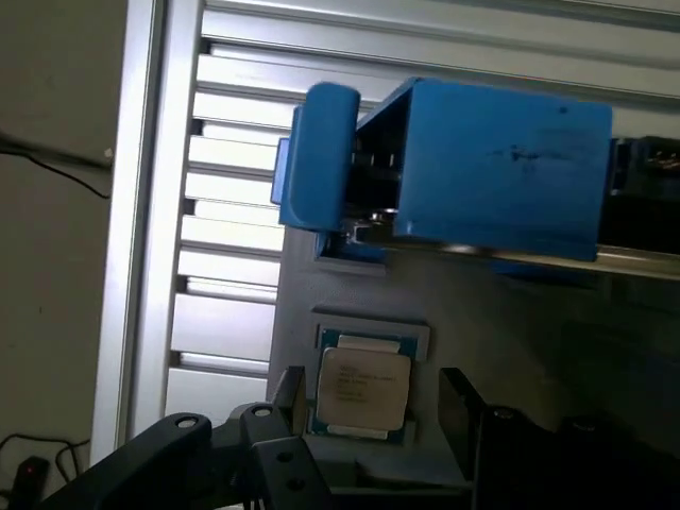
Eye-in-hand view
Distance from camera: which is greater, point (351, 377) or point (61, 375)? point (61, 375)
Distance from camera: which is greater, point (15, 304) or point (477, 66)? point (15, 304)
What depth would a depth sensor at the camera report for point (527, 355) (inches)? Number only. 8.2
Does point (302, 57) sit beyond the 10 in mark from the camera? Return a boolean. false
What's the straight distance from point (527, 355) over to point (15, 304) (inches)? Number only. 48.5
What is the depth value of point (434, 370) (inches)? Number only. 8.2
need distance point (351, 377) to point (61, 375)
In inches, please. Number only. 44.7
